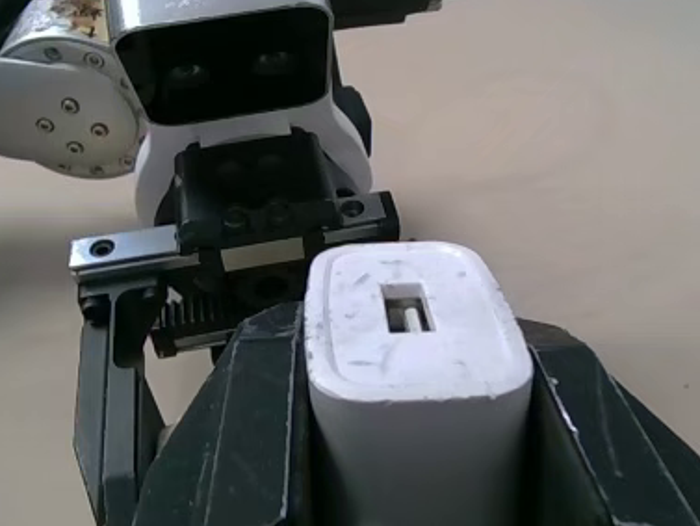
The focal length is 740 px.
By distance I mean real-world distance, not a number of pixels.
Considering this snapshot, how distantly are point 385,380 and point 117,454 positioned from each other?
82mm

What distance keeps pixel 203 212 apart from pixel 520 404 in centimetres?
11.0

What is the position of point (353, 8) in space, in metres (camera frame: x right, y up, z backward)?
(0.001, 0.055, -0.159)

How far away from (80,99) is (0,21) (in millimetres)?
84

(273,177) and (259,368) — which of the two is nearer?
(259,368)

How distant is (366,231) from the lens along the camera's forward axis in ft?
0.557

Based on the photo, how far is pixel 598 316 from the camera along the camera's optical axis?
0.230 metres

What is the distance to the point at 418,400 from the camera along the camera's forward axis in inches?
2.62

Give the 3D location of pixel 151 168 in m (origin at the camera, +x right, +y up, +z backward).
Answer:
(-0.051, 0.024, -0.186)

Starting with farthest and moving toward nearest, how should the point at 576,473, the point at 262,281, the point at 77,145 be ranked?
the point at 77,145
the point at 262,281
the point at 576,473

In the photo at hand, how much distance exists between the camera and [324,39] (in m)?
0.149

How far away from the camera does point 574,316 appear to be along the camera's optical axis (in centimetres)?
23.1

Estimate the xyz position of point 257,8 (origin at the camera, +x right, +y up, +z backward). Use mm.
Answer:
(-17, 48, -137)

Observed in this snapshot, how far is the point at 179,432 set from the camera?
0.065 metres

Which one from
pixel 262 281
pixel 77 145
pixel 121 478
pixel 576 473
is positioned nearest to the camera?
pixel 576 473

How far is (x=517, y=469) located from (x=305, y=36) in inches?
4.03

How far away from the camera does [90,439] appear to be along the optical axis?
5.44 inches

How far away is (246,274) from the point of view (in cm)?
17.1

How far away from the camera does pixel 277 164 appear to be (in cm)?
17.4

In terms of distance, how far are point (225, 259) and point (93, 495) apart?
5.9 cm

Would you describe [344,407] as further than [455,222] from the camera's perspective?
No

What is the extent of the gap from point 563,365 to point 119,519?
85 millimetres

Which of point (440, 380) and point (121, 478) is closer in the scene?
point (440, 380)
